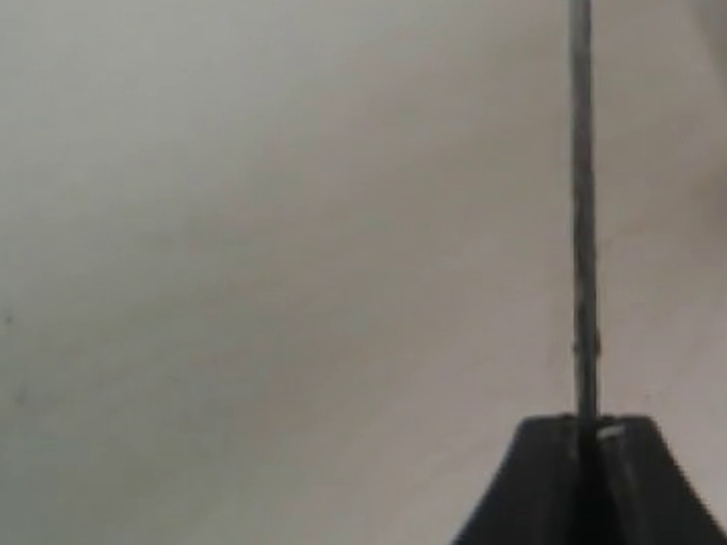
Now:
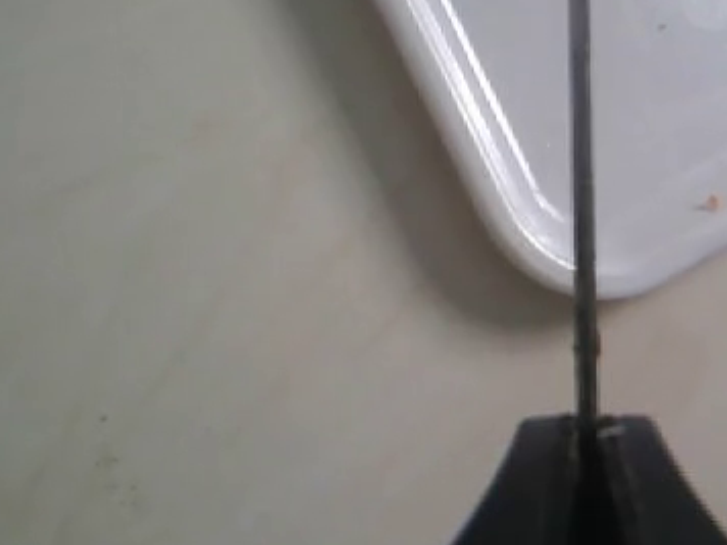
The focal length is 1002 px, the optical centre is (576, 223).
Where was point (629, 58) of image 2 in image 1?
out of view
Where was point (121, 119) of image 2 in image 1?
[653, 182]
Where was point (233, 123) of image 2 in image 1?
[724, 184]
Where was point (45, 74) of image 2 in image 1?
[607, 151]
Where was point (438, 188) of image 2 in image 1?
out of view
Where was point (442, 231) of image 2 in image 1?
out of view
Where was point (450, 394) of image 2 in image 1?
out of view
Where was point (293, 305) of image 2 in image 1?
out of view
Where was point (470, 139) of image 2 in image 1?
out of view
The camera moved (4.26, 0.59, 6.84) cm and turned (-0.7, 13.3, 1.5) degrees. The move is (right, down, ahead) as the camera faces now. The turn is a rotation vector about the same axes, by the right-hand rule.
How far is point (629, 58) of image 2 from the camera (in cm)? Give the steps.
In image 1: out of view, so can't triangulate
Estimated depth ≈ 23.6 cm
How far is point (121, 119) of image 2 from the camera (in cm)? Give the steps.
In image 1: (653, 182)
Lens distortion: small
Corrected for the turn = (653, 182) rotated by (0.7, -13.3, -1.5) degrees = (418, 170)
Shift in x = 418 − 121 = 297 px
Pixels from centre = 418 − 576 = -158 px
Depth = (focal length × move right − pixels from centre × move ahead) ÷ shift = (1002 × 4.26 − (-158) × 6.84) ÷ 297 = (4268.52 − (-1080.72)) ÷ 297 = 5349.24 ÷ 297 = 18.0 cm
